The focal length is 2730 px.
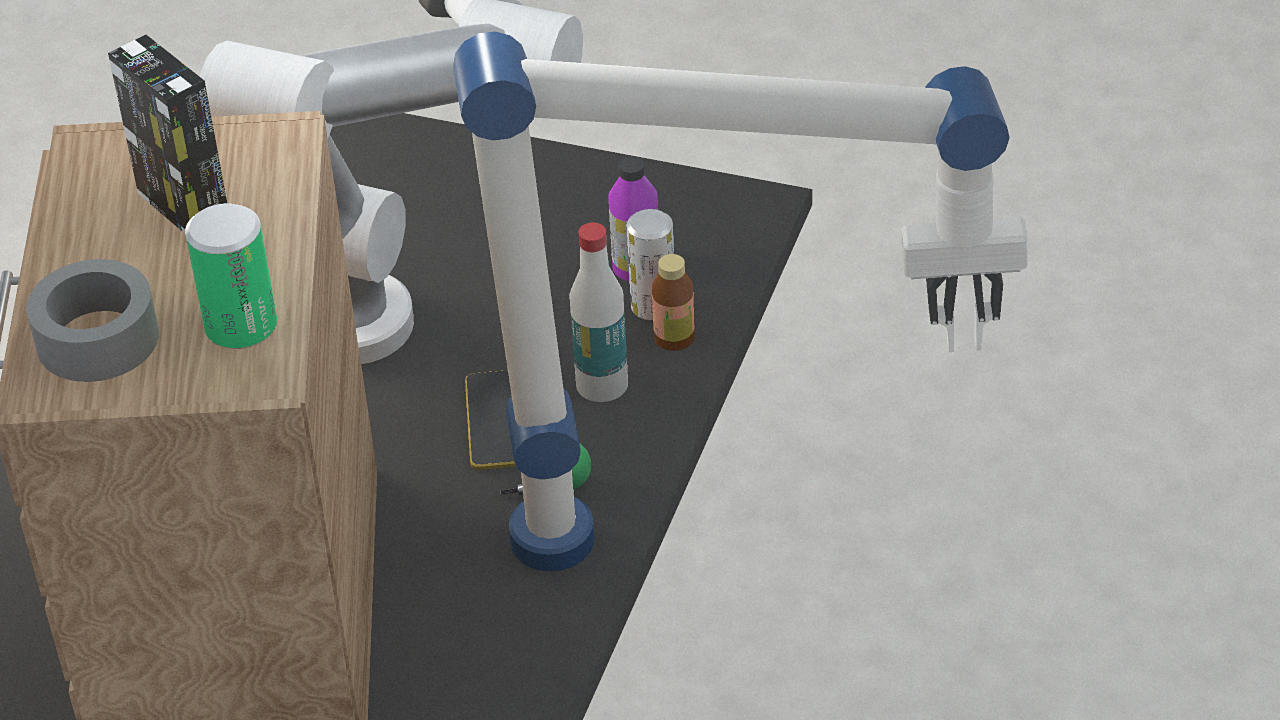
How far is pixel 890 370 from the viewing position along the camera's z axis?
13.906ft

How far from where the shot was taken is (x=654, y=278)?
10.348 ft

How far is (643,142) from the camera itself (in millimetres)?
4669

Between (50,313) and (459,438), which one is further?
(459,438)

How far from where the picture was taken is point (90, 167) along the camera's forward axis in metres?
2.644

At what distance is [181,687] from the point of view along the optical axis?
2643 mm

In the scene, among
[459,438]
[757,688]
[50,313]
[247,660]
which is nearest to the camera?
[50,313]

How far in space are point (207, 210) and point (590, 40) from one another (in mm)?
2539

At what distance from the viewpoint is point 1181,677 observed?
12.381 ft

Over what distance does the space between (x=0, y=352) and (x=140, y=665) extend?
183.4 cm

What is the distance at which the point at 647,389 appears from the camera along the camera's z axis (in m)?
3.122

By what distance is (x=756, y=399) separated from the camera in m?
4.203

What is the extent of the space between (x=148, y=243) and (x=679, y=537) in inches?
62.02

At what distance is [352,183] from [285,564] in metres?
0.622

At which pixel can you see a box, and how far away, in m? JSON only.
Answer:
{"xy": [167, 130], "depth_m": 2.474}

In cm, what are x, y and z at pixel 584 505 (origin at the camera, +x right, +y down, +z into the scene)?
(-6.0, 15.7, 294.5)

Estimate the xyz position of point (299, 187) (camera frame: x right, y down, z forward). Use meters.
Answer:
(-0.326, -0.165, 2.611)

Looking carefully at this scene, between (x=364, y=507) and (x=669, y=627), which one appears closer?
(x=364, y=507)
